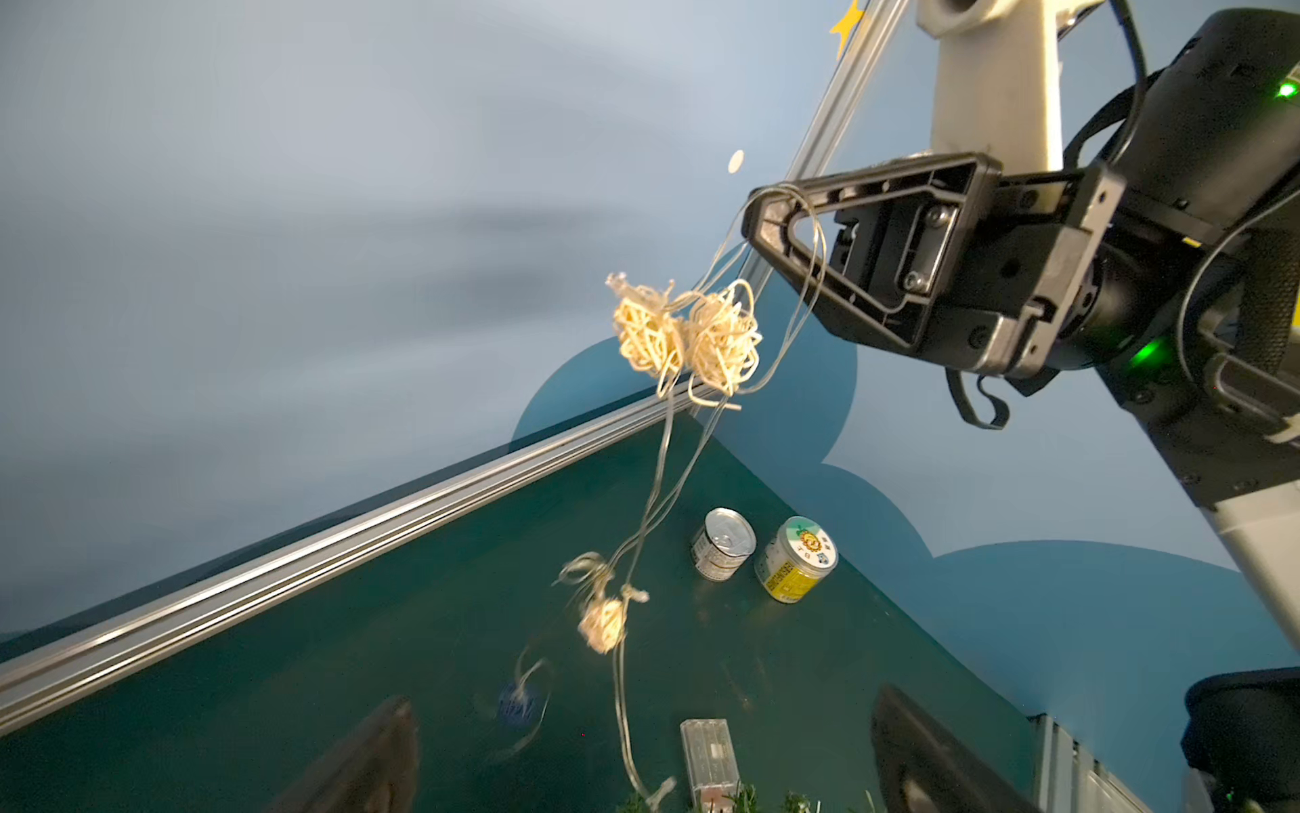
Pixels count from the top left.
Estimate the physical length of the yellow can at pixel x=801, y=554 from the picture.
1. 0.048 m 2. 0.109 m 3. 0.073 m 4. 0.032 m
2
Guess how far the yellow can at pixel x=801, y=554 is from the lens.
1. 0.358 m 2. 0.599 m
2
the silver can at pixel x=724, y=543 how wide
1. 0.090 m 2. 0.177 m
1
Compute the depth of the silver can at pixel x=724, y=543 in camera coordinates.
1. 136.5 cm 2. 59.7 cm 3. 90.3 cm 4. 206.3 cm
2
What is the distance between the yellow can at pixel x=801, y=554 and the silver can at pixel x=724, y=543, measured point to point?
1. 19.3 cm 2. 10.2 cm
2
